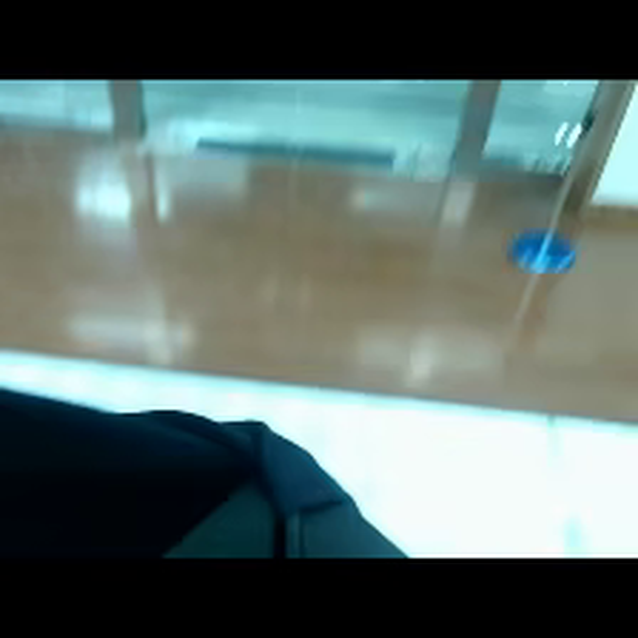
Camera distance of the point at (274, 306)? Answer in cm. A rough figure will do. 104 cm
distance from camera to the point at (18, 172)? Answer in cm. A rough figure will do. 130 cm
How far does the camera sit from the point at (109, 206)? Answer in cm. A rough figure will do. 122 cm
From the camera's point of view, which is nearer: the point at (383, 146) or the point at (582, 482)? The point at (582, 482)
